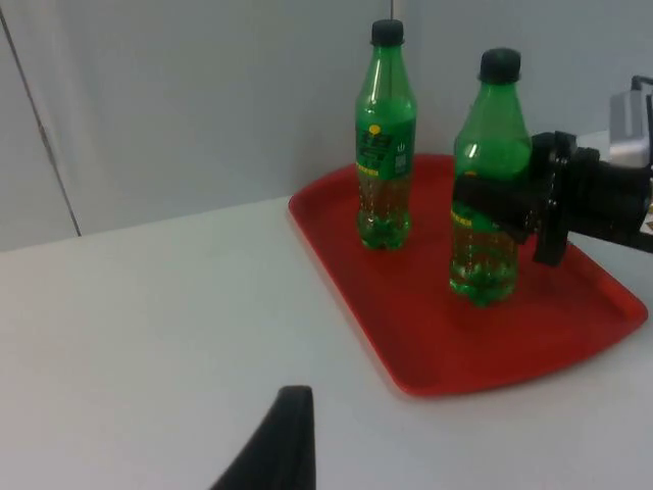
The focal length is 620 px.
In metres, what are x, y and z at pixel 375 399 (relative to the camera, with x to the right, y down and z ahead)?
(0.038, 0.119, 0.522)

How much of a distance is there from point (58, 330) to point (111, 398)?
0.114 metres

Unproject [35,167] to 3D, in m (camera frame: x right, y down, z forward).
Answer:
(-0.307, -0.093, 0.657)

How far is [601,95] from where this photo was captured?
842 millimetres

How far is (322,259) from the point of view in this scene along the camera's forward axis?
0.654 meters

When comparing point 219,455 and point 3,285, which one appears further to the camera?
point 3,285

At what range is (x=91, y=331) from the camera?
60.0cm

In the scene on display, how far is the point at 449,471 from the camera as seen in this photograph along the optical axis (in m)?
0.466

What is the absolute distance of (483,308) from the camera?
60.4 cm

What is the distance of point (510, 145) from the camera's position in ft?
1.660

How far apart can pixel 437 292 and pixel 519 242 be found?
114 millimetres

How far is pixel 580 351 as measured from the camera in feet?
1.788

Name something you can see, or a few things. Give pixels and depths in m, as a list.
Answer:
- bottle (492, 143): 0.509 m
- tray (429, 348): 0.565 m

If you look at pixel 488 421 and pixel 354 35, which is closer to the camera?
pixel 488 421

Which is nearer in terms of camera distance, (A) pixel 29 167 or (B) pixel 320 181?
(A) pixel 29 167

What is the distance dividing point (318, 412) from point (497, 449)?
142 millimetres

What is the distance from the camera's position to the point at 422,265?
2.172 feet

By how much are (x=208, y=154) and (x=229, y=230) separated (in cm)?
8.9
